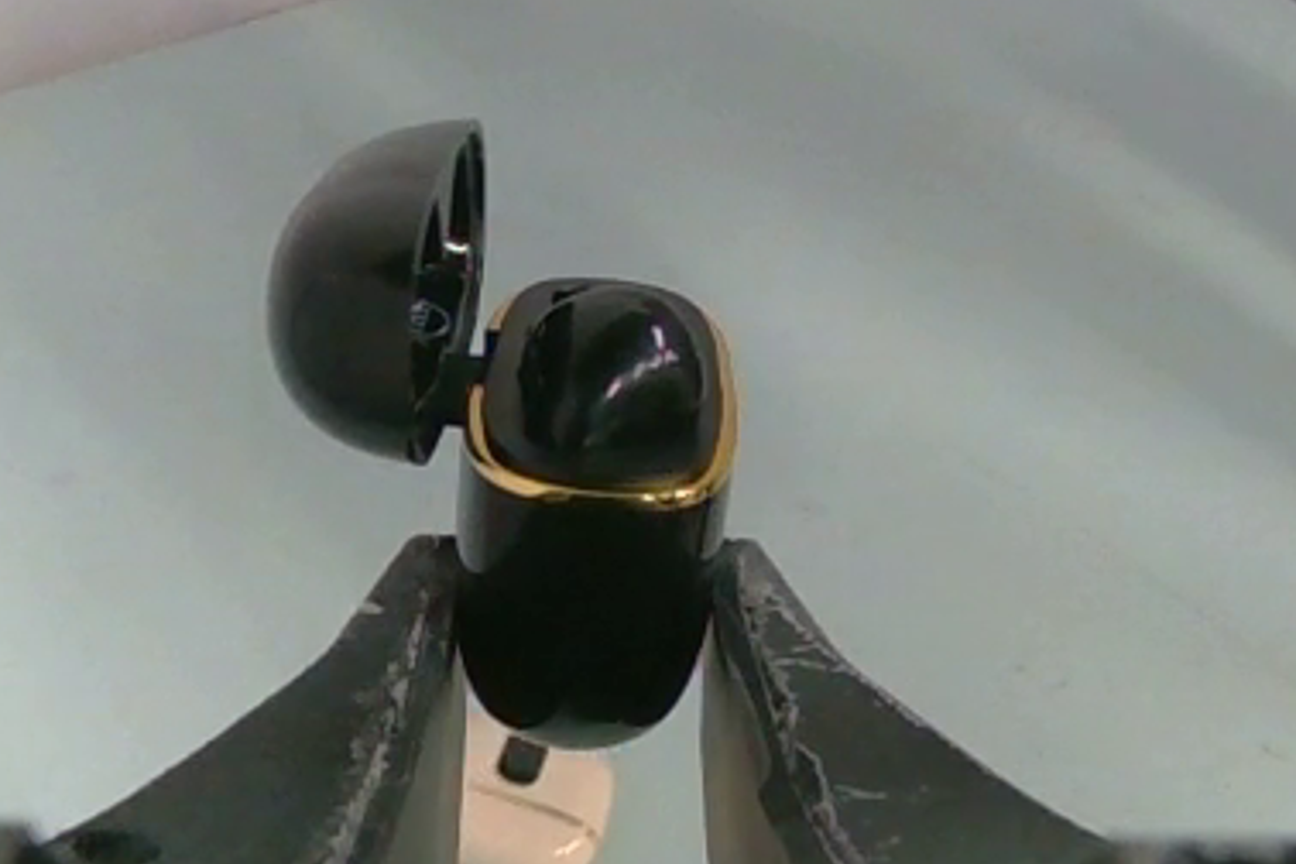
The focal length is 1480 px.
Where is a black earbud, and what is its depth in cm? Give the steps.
Pixel: (588, 399)
Endpoints: (370, 144), (691, 668)
Size in the image = sqrt((691 - 370)**2 + (668 - 144)**2) = 615 px
True size ~ 5.3 cm
Distance from the camera = focal length * true size / size in the image = 1480 * 5.3 / 615 = 12.8 cm
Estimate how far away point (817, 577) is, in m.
0.498
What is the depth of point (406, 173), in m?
0.126
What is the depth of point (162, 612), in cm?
45.6
